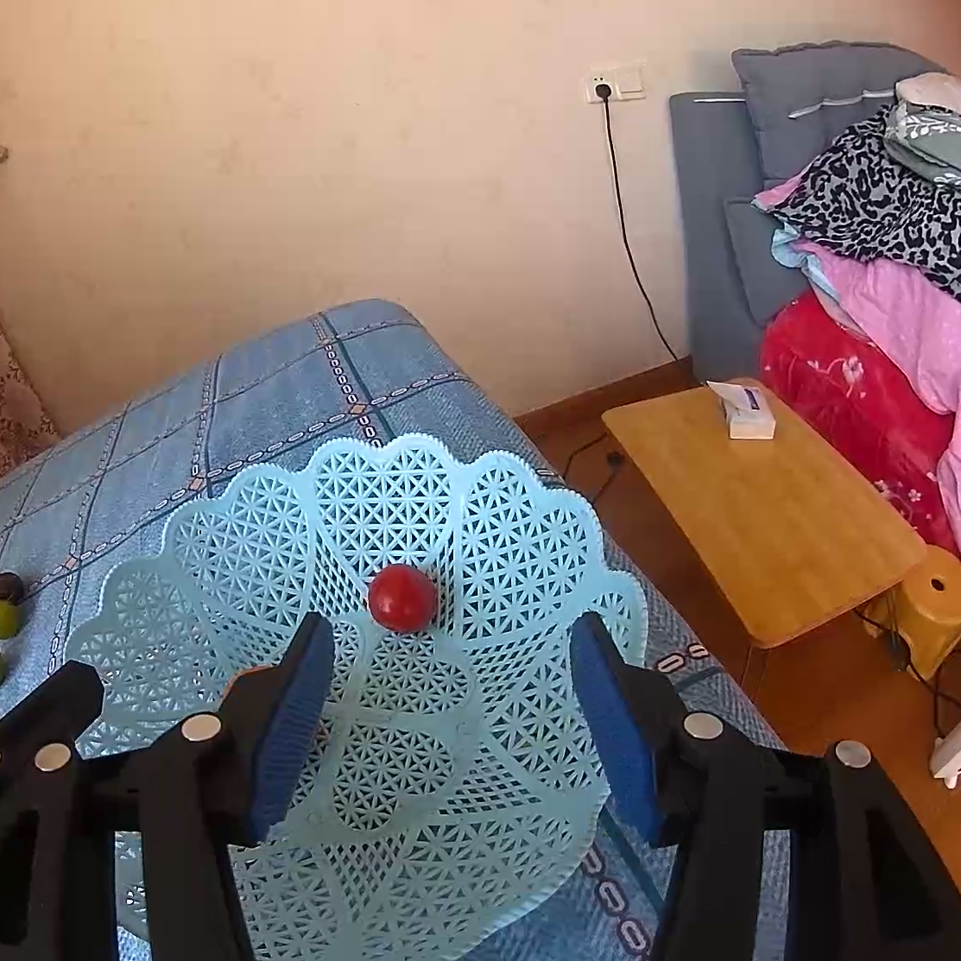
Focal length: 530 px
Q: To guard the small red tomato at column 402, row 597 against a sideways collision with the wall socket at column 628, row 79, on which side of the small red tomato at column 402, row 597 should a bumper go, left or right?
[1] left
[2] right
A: [2] right
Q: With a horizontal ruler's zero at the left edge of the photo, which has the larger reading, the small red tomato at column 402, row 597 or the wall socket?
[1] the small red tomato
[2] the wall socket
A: [2] the wall socket
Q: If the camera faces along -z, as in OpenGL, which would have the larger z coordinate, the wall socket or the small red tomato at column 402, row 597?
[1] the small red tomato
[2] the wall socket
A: [1] the small red tomato
